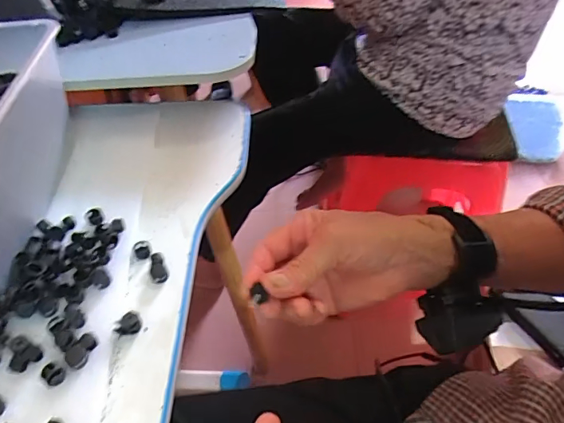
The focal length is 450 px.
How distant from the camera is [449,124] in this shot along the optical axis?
0.72 metres

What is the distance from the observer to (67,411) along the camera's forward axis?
32.3 cm

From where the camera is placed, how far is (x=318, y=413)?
18.26 inches

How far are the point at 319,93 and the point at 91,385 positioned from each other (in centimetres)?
57.8

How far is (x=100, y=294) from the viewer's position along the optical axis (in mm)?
394

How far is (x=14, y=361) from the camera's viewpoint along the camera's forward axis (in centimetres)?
34.5

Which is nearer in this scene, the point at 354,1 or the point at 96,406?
the point at 96,406

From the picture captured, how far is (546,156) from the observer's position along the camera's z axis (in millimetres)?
1416

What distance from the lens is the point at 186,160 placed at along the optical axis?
1.827 feet

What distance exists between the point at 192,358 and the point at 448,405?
72.6 cm

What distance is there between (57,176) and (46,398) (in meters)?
0.29

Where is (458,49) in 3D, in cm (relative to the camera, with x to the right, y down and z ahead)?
(23.7, -22.1, 63.9)

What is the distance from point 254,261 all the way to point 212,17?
45.6 centimetres

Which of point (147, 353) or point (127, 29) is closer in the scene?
point (147, 353)

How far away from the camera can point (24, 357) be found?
347mm

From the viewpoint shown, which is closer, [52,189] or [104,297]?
[104,297]

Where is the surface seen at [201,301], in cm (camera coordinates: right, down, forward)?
(-21.6, 23.6, 117.7)

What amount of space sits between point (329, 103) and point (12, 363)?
57.2 cm

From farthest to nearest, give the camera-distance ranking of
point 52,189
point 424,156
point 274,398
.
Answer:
point 424,156 > point 52,189 > point 274,398

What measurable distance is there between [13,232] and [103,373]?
6.97 inches

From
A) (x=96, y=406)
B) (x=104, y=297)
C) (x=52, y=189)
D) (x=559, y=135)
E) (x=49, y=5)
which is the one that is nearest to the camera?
(x=96, y=406)

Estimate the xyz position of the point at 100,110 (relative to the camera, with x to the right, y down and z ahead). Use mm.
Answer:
(-249, -138, 592)

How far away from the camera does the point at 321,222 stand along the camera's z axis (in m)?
0.33
